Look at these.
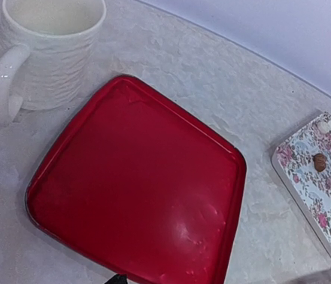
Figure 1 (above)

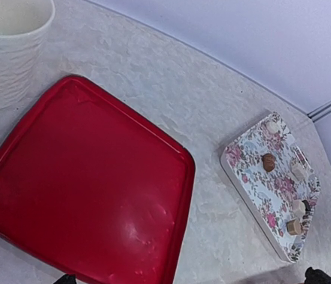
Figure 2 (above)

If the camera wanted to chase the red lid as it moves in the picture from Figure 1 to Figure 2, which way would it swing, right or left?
left
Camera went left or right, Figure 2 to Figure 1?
left
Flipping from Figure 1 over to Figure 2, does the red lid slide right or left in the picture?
left
